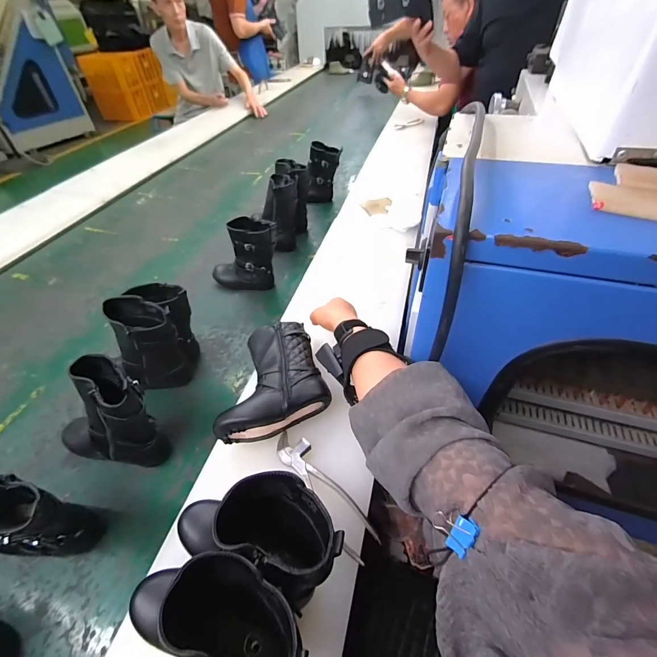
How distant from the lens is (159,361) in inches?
23.73

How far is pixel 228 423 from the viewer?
1.560 feet

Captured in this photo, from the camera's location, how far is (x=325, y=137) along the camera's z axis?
68.45 inches

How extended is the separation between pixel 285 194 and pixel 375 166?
555 mm

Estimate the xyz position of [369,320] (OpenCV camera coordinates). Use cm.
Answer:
(8.0, -1.5, 66.5)

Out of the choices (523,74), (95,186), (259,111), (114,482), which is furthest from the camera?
(259,111)

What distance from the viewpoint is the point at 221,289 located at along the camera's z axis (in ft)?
2.849

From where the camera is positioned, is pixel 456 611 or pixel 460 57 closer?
pixel 456 611

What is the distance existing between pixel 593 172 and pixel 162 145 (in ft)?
5.676

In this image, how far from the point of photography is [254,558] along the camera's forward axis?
24.8cm

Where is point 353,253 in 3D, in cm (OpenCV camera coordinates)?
(6.2, -18.9, 85.1)

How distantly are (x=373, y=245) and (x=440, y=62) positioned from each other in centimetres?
94.3

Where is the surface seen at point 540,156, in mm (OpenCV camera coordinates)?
(268, -218, 426)

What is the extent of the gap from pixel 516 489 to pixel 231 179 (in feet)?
4.789

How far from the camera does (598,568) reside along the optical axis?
15.6 cm

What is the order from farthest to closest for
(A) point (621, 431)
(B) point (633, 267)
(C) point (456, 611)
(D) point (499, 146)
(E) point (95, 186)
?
(E) point (95, 186), (A) point (621, 431), (D) point (499, 146), (B) point (633, 267), (C) point (456, 611)

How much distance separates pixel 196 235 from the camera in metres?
1.062

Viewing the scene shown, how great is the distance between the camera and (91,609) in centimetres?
41.9

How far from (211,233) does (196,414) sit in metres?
0.655

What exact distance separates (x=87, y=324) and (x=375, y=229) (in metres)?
0.767

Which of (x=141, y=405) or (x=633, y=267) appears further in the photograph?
(x=141, y=405)

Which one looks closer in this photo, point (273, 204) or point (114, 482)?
point (114, 482)

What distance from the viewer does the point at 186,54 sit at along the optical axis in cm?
210.0
